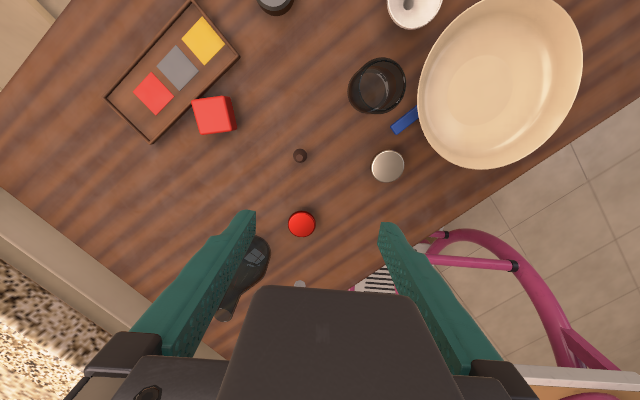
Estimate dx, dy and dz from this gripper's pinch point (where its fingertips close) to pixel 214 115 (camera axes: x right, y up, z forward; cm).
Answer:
(-16.8, 15.4, 23.8)

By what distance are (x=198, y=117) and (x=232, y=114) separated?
0.053 m

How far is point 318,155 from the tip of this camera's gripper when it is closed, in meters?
0.313

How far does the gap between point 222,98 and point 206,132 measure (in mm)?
61

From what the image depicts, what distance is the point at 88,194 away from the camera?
48.3 cm

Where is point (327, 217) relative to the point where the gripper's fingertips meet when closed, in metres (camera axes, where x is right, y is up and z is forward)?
(0.016, -0.017, 0.339)

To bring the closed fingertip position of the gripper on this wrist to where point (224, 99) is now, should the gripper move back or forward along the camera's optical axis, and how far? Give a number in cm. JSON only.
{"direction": "forward", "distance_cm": 23.2}

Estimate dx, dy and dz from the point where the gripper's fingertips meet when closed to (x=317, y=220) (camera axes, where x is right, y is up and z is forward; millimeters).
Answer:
(-4, -23, 341)

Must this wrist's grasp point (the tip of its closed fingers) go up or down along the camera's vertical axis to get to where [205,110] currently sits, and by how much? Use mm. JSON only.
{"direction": "up", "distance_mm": 161}

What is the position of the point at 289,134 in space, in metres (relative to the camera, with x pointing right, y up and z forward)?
(-0.054, 0.117, 0.451)

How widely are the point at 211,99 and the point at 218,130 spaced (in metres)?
0.047

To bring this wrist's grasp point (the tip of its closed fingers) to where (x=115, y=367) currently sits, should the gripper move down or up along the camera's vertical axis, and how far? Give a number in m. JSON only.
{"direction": "down", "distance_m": 0.021}

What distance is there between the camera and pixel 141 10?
38.7 cm

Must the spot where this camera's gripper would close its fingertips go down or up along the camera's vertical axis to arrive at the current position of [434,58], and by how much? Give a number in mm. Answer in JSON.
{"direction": "up", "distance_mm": 225}

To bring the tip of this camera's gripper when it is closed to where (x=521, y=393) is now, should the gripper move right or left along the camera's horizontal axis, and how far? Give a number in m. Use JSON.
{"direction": "right", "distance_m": 0.052}

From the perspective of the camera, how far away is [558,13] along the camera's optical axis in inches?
13.09

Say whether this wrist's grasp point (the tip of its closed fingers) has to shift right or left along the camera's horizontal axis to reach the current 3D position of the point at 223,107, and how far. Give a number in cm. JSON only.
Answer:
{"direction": "left", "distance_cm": 15.2}

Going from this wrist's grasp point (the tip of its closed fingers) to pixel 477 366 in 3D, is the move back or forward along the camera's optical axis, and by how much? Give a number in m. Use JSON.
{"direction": "back", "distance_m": 0.097}

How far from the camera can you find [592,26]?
1.321 ft

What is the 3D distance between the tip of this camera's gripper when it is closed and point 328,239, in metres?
0.361
